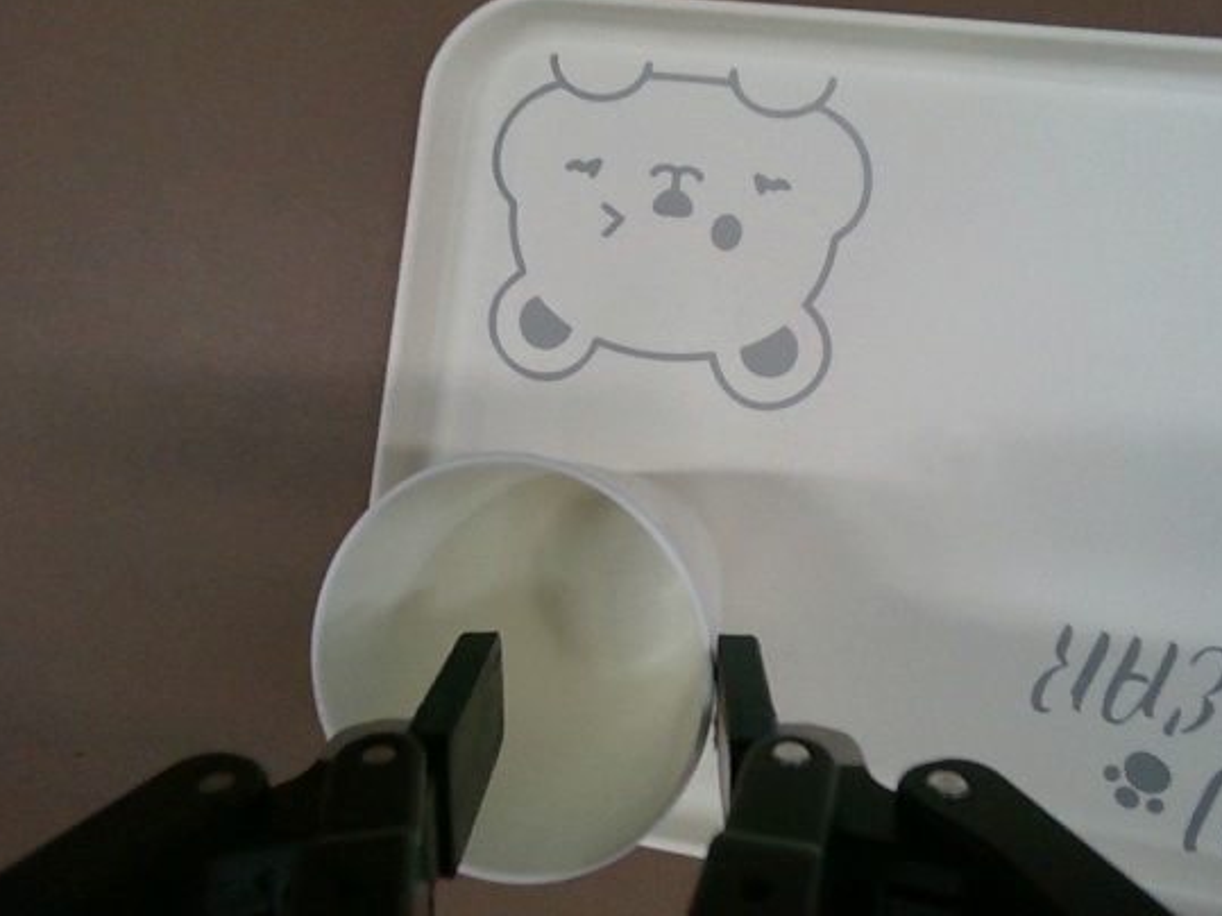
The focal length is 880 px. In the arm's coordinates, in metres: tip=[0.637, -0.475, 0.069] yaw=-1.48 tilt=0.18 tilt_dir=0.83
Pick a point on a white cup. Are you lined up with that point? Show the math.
White cup: pixel (579, 563)
Spot straight below the gripper: (652, 629)
Gap right in the picture ≈ -0.020 m
Gap up in the picture ≈ 0.017 m
Picture right, in the arm's axes = (cos(yaw), sin(yaw)) = (cos(-1.48), sin(-1.48)) = (0.091, -0.996)
Picture up, in the arm's axes = (-sin(yaw), cos(yaw)) = (0.996, 0.091)
Move = gap right * picture right + gap up * picture up = -0.020 * (0.091, -0.996) + 0.017 * (0.996, 0.091) = (0.015, 0.021) m
Target = tip + move = (0.637, -0.475) + (0.015, 0.021) = (0.652, -0.454) m
Distance to move = sqrt(0.015^2 + 0.021^2) = 0.026 m
Lined up (within 0.02 m)? 0.026 >= 0.02, so no
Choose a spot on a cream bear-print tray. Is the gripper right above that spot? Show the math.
Cream bear-print tray: pixel (982, 316)
Spot straight below the gripper: (652, 629)
Gap right in the picture ≈ 0.088 m
Gap up in the picture ≈ 0.080 m
Picture right, in the arm's axes = (cos(yaw), sin(yaw)) = (cos(-1.48), sin(-1.48)) = (0.091, -0.996)
Picture up, in the arm's axes = (-sin(yaw), cos(yaw)) = (0.996, 0.091)
Move = gap right * picture right + gap up * picture up = 0.088 * (0.091, -0.996) + 0.080 * (0.996, 0.091) = (0.088, -0.080) m
Target = tip + move = (0.637, -0.475) + (0.088, -0.080) = (0.725, -0.555) m
Distance to move = sqrt(0.088^2 + (-0.080)^2) = 0.119 m
Lined up (within 0.02 m)? 0.119 >= 0.02, so no
